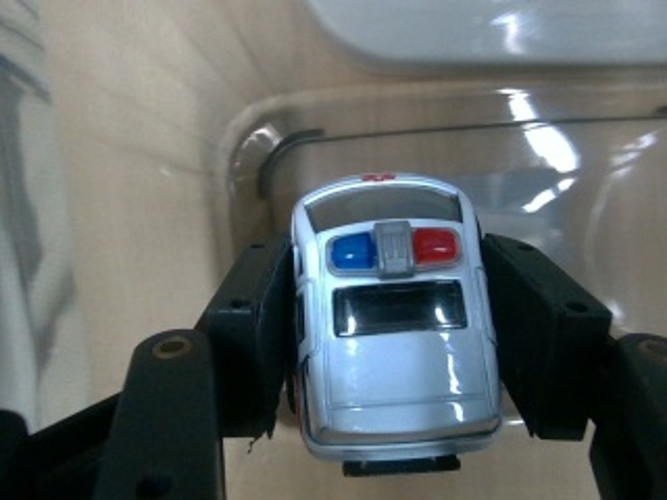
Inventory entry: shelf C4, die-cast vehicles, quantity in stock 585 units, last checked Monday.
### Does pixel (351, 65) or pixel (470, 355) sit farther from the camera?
As for pixel (351, 65) and pixel (470, 355), the farther away is pixel (351, 65).

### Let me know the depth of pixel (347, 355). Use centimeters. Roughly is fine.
From the lens, pixel (347, 355) is about 8 cm away.

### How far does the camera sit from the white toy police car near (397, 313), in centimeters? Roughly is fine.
The white toy police car near (397, 313) lies at roughly 8 cm from the camera.

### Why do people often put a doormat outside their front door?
It lets people wipe dirt and water off their shoes before going inside.

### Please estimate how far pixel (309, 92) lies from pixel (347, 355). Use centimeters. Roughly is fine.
The distance of pixel (309, 92) from pixel (347, 355) is about 11 cm.

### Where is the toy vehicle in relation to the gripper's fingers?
It is between the two black gripper fingers.

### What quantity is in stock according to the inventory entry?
585 units

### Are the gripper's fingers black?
Yes, the gripper's fingers are black.

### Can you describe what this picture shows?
A black gripper holds a silvery-white toy car with a blue and red light bar, with a clear plastic container and a pale wood-look surface behind it.

